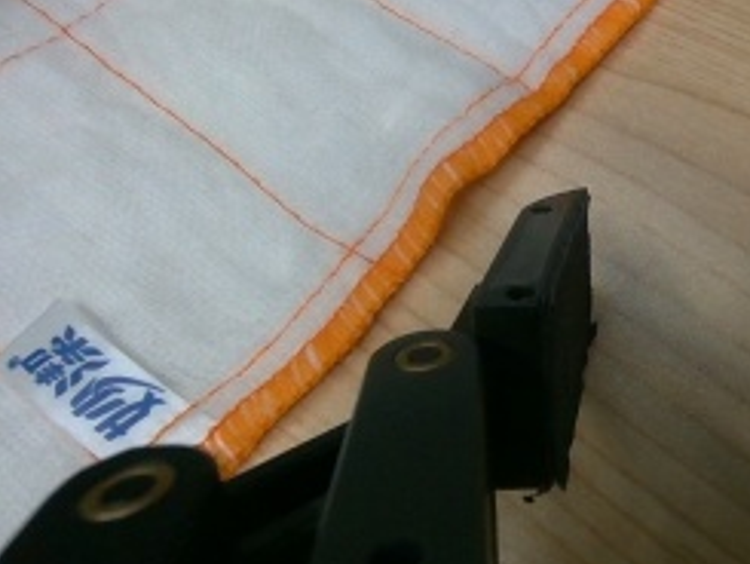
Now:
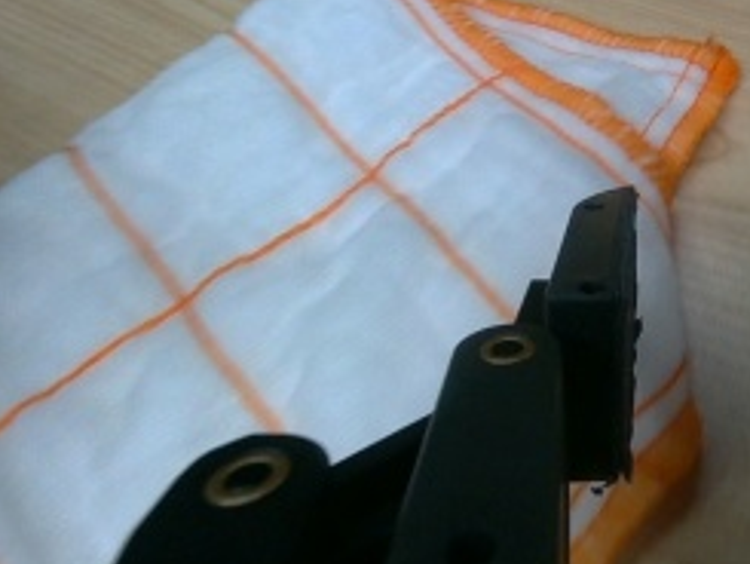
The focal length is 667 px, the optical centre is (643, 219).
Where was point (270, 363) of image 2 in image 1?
out of view
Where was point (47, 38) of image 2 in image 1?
out of view
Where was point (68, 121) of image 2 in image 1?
out of view
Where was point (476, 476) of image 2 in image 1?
on the gripper
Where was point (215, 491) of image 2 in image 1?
on the gripper
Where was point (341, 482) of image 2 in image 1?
on the gripper
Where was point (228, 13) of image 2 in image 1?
out of view
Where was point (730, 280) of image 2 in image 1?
out of view
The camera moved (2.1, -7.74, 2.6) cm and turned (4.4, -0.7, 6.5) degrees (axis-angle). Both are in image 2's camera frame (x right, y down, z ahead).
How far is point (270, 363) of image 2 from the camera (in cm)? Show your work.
Match in image 1: out of view, so can't triangulate
Depth ≈ 11.4 cm
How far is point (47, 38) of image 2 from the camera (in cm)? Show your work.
Match in image 1: out of view, so can't triangulate
Depth ≈ 19.4 cm
